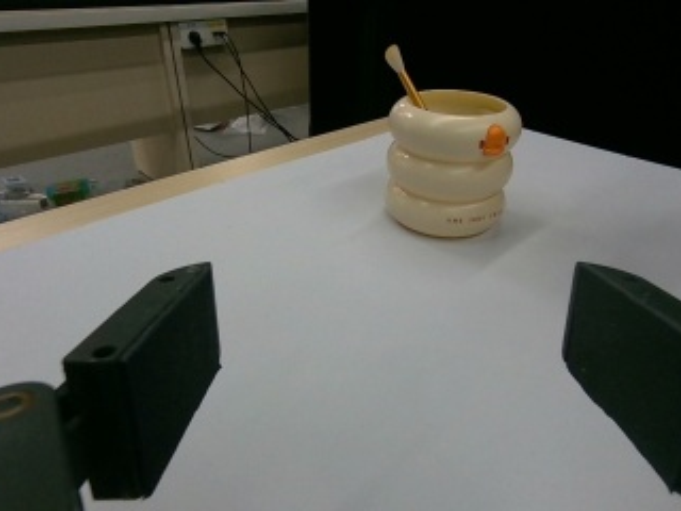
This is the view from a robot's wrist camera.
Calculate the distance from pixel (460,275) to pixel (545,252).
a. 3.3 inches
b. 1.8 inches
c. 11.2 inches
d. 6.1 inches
a
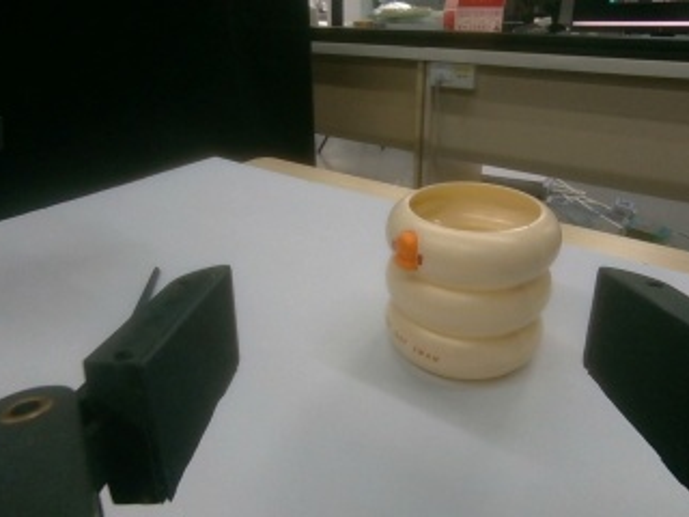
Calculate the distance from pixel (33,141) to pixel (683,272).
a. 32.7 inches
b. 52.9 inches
b
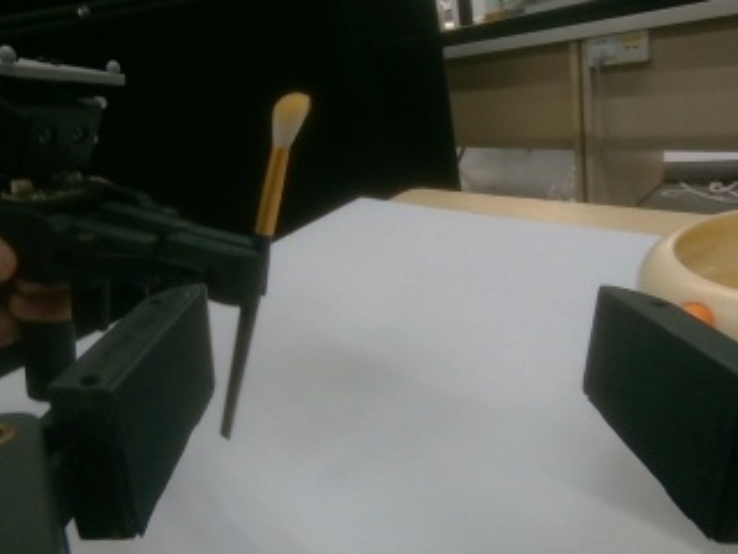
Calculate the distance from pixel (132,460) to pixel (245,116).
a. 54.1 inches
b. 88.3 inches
a
